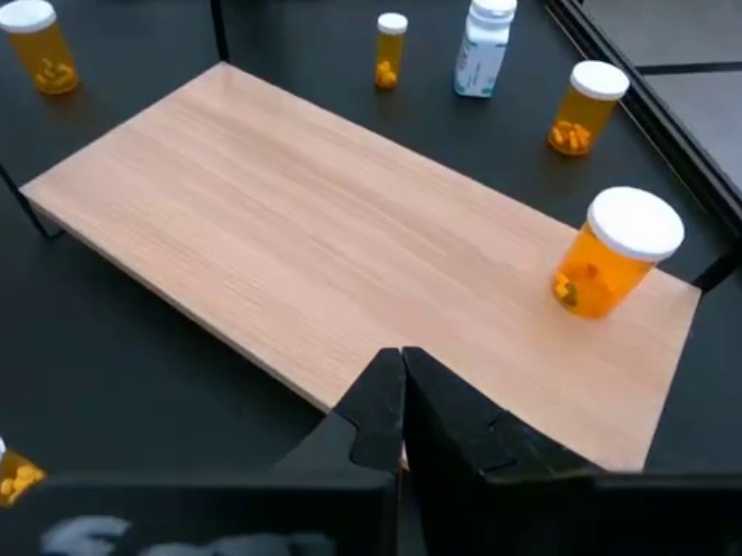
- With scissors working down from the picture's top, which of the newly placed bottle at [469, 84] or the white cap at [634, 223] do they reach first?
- The newly placed bottle.
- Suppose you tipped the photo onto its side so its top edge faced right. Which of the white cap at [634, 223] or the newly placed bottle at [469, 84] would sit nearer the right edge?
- The newly placed bottle.
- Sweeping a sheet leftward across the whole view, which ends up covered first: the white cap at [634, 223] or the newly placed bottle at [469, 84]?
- The white cap.
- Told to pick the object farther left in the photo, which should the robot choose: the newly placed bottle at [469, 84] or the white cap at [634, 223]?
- The newly placed bottle.
